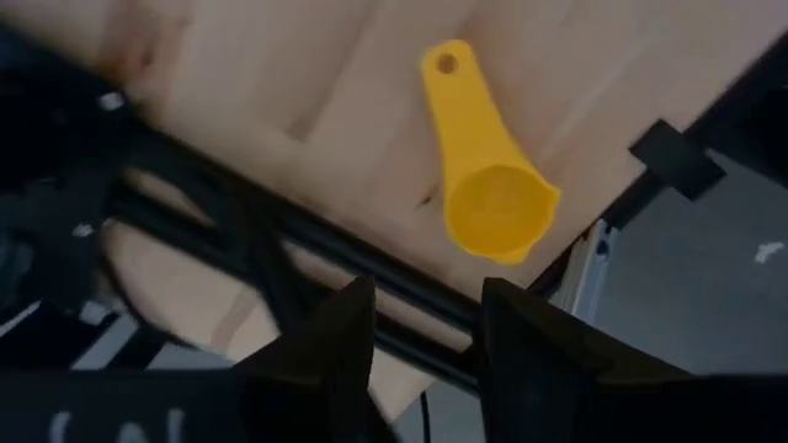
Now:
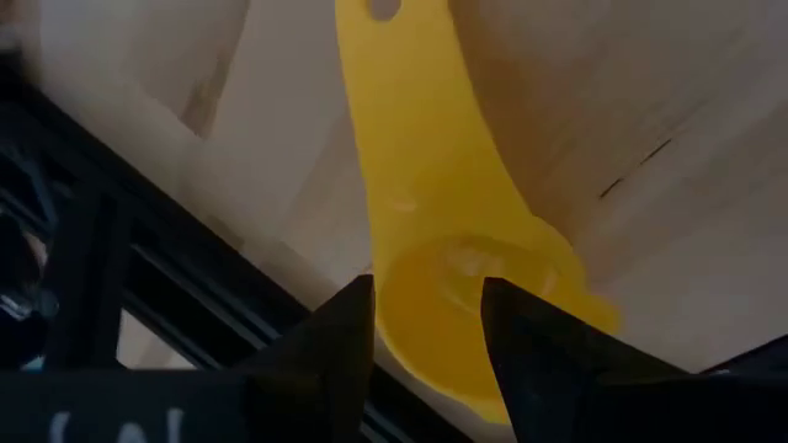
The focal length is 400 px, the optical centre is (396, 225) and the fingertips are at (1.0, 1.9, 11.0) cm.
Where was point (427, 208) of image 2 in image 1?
[474, 157]
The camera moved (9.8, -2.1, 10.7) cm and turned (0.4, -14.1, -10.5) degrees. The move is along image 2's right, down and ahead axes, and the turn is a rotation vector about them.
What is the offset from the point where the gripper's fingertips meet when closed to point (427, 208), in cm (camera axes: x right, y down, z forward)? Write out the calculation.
In image 1: (474, 157)
Lens distortion: small
Without the rotation = (474, 157) rotated by (-0.4, 14.1, 10.5) degrees = (595, 180)
Shift in x = 595 - 427 = 168 px
Pixels from centre = 595 - 396 = 199 px
Depth = (focal length * move right - pixels from centre * move ahead) / shift = (400 * 9.8 - 199 * 10.7) / 168 = (3920 - 2129.3) / 168 = 1790.7 / 168 = 10.7 cm
Right of the camera = (x - centre x) * depth / focal length = (427 - 396) * 10.7 / 400 = 0.8 cm
Down from the camera = (y - centre y) * depth / focal length = (208 - 225) * 10.7 / 400 = -0.5 cm
Offset = (right, down, depth) - fingertips = (0.8, -0.5, 10.7) - (1.0, 1.9, 11.0) = (-0.2, -2.4, -0.3) cm
Is that point where the fingertips would close? no
